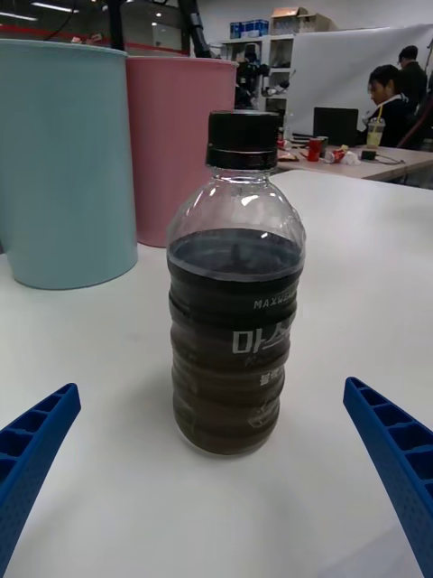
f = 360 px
Query: How far away does the black cap sit from the point where this was shot?
Result: 139 millimeters
Query: Does the width of the bottle located at column 236, row 262 exceed 30 millimeters?
Result: Yes
Query: depth of the light blue bin located at column 67, row 195
Result: 334 millimeters
Query: Measure the straight-line distance from the pink bin located at column 169, row 111 to the light blue bin located at column 67, row 195.
Result: 154 millimeters
